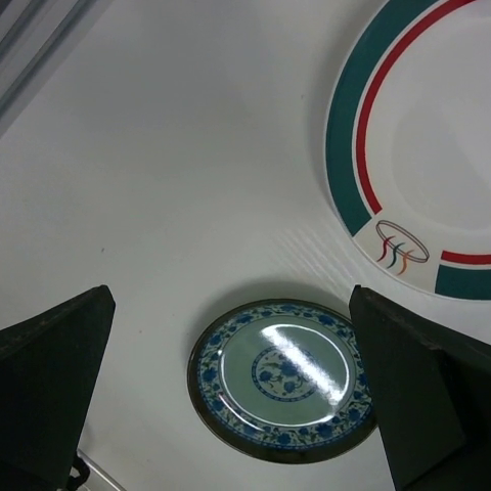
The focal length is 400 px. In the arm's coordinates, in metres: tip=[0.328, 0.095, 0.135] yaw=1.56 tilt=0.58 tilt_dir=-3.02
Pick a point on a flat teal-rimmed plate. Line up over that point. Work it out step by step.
Flat teal-rimmed plate: at (458, 153)
Going straight down, the gripper lands at: (253, 215)
Offset right in the picture ≈ 0.126 m
Offset up in the picture ≈ 0.042 m
Picture right, in the arm's axes = (cos(yaw), sin(yaw)) = (cos(1.56), sin(1.56)) = (0.011, 1.000)
Picture up, in the arm's axes = (-sin(yaw), cos(yaw)) = (-1.000, 0.011)
Move = offset right × picture right + offset up × picture up = 0.126 × (0.011, 1.000) + 0.042 × (-1.000, 0.011) = (-0.041, 0.126) m
Goal = tip + move = (0.328, 0.095) + (-0.041, 0.126) = (0.287, 0.221) m
Length of the move = √((-0.041)² + 0.126²) = 0.133 m
Lined up before moving (within 0.02 m)? 0.133 ≥ 0.02, so no
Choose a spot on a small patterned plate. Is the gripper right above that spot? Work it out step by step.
Small patterned plate: at (281, 381)
Going straight down, the gripper lands at: (253, 215)
Offset right in the picture ≈ 0.021 m
Offset up in the picture ≈ -0.134 m
Picture right, in the arm's axes = (cos(yaw), sin(yaw)) = (cos(1.56), sin(1.56)) = (0.011, 1.000)
Picture up, in the arm's axes = (-sin(yaw), cos(yaw)) = (-1.000, 0.011)
Move = offset right × picture right + offset up × picture up = 0.021 × (0.011, 1.000) + (-0.134) × (-1.000, 0.011) = (0.134, 0.020) m
Goal = tip + move = (0.328, 0.095) + (0.134, 0.020) = (0.462, 0.115) m
Length of the move = √(0.134² + 0.020²) = 0.135 m
Lined up (within 0.02 m)? 0.135 ≥ 0.02, so no
